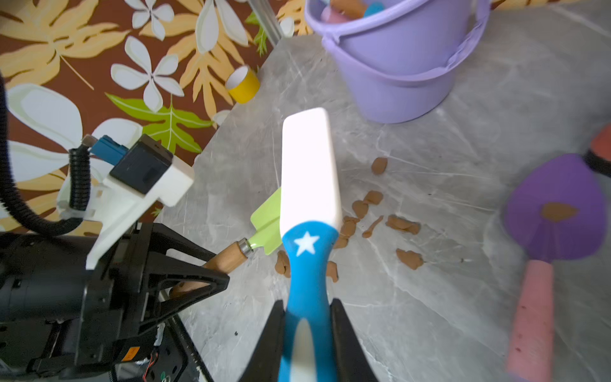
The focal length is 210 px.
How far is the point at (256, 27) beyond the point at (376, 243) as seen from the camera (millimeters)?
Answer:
388 millimeters
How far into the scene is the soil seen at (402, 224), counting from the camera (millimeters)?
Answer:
281 millimeters
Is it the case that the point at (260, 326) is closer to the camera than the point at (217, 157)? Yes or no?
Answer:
Yes
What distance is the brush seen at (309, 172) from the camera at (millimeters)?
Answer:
125 millimeters
